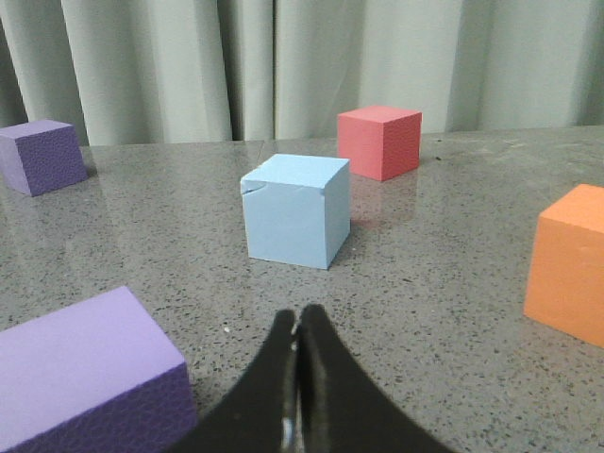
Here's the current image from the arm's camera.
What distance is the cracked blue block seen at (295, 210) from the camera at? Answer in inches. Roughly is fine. About 12 inches.
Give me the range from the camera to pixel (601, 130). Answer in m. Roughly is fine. About 0.59 metres.
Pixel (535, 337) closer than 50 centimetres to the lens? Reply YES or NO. YES.
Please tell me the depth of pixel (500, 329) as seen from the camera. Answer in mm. About 249 millimetres.
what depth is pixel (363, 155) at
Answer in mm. About 470 millimetres.
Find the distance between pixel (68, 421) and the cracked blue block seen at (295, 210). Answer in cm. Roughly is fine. About 19 centimetres.
